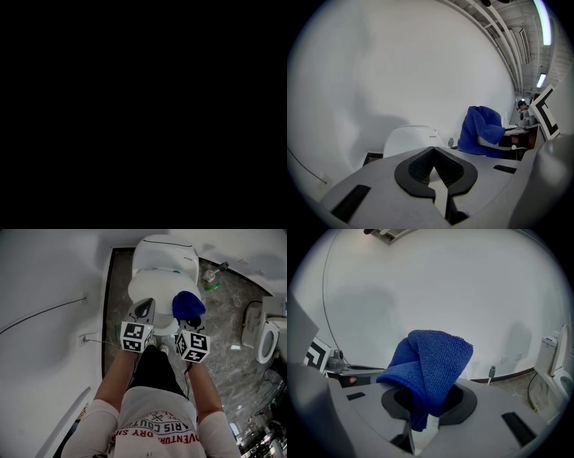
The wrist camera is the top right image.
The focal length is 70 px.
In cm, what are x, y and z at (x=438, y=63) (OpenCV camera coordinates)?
(7.3, -54.7, 62.4)

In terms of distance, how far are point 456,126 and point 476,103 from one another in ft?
1.76

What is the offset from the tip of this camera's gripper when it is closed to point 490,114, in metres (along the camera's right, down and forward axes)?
(0.117, -0.052, 0.009)

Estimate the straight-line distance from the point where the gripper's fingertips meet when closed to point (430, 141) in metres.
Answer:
0.39

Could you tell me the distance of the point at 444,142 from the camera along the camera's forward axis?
3.280ft

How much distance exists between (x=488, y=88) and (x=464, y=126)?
1.49m

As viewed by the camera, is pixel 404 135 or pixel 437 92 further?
pixel 437 92

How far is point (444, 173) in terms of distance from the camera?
7.8 cm

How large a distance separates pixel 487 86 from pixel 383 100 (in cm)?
167.5

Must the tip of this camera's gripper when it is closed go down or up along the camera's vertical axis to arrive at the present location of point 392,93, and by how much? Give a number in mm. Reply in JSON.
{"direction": "up", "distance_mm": 247}

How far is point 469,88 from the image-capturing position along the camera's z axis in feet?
2.90

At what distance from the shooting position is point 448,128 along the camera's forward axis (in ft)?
3.09

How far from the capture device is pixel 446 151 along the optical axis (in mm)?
90

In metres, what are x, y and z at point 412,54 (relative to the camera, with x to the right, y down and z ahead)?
(-0.178, -0.572, 0.509)

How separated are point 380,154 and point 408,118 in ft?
2.04

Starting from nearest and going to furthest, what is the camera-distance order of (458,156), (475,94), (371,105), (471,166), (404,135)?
(471,166)
(458,156)
(404,135)
(371,105)
(475,94)

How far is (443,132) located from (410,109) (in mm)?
555

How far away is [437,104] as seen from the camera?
768 mm

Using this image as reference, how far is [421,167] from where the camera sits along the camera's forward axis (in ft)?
0.24

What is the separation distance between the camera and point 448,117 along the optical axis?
2.893ft

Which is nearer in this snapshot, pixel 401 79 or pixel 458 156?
pixel 458 156

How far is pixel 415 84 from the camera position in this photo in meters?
0.61

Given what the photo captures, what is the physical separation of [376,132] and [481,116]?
0.86 meters

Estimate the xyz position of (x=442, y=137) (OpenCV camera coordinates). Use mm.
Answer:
(145, 342, 949)

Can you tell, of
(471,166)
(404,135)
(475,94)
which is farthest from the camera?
(475,94)

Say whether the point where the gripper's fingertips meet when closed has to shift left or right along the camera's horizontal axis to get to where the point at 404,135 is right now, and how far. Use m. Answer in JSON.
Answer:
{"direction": "left", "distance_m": 0.179}

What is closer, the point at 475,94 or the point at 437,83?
the point at 437,83
